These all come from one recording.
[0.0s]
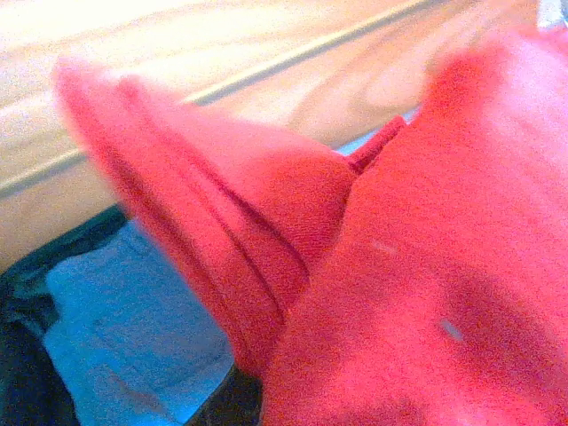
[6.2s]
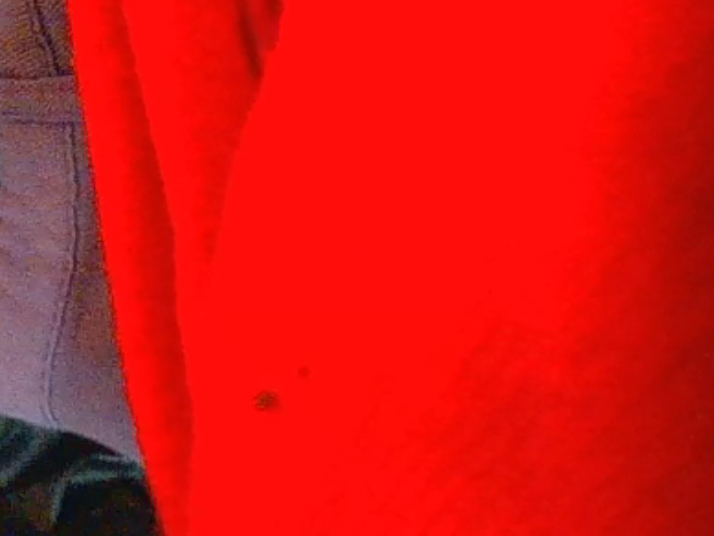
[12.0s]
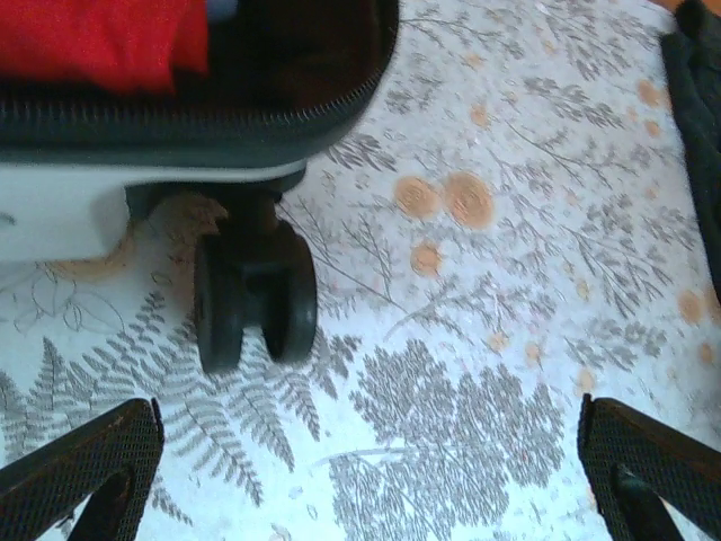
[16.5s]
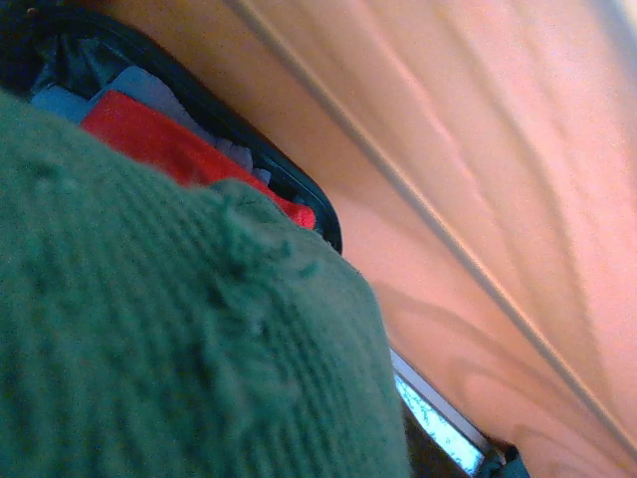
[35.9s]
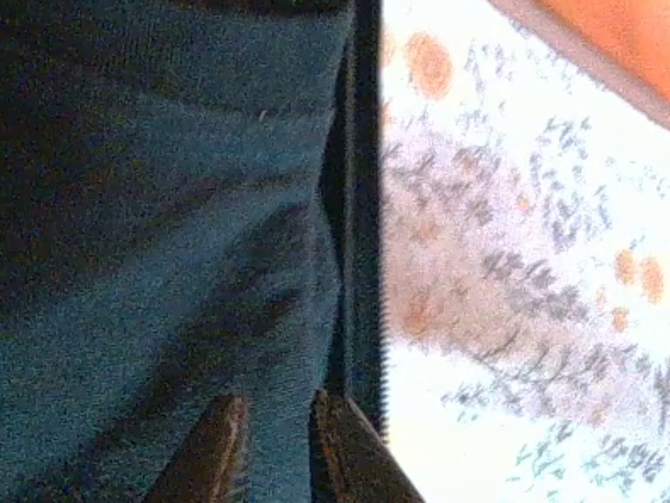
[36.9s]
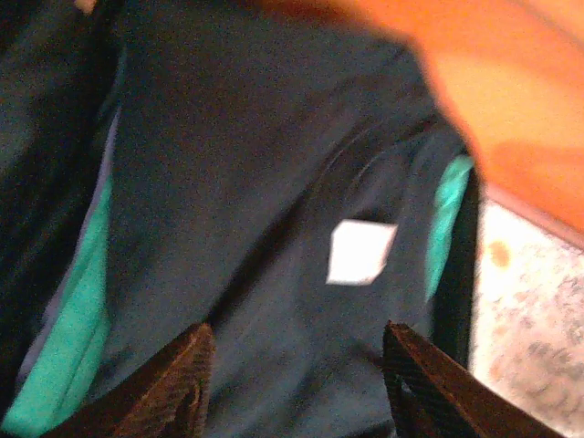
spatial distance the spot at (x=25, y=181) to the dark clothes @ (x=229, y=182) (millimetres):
110
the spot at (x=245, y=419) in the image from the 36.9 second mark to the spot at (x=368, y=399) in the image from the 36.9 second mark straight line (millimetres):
77
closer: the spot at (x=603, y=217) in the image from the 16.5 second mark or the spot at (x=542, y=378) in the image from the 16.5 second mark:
spot at (x=603, y=217) in the image from the 16.5 second mark
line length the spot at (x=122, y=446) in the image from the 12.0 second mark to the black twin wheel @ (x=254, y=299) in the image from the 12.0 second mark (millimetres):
83
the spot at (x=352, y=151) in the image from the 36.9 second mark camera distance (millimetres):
238
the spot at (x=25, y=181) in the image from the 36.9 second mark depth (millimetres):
192
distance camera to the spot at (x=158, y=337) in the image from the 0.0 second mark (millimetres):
379
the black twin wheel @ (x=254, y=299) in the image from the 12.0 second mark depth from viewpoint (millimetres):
161
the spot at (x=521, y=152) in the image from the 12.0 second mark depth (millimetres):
316
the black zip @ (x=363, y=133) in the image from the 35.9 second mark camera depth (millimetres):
174
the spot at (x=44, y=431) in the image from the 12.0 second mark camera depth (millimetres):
170
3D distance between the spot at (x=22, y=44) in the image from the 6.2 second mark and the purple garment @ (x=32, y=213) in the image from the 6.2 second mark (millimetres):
50
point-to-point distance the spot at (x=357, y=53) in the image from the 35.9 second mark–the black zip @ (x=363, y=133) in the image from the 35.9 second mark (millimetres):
21
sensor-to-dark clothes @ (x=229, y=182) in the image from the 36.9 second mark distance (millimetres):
211
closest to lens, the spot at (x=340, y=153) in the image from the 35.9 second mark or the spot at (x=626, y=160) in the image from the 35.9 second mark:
spot at (x=340, y=153) in the image from the 35.9 second mark
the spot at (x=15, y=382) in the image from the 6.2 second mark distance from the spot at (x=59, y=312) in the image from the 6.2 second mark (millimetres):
30
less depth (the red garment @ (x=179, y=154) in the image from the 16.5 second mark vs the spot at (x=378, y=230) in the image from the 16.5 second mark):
red garment @ (x=179, y=154) in the image from the 16.5 second mark
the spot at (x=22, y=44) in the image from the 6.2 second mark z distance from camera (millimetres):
180
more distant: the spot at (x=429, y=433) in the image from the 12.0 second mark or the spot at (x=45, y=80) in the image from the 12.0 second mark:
spot at (x=429, y=433) in the image from the 12.0 second mark
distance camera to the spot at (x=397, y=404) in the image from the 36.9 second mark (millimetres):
86
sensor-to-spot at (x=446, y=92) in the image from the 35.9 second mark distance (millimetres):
370
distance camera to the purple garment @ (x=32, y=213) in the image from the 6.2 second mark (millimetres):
204
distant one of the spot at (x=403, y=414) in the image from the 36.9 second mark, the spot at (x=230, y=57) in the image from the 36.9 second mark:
spot at (x=230, y=57) in the image from the 36.9 second mark
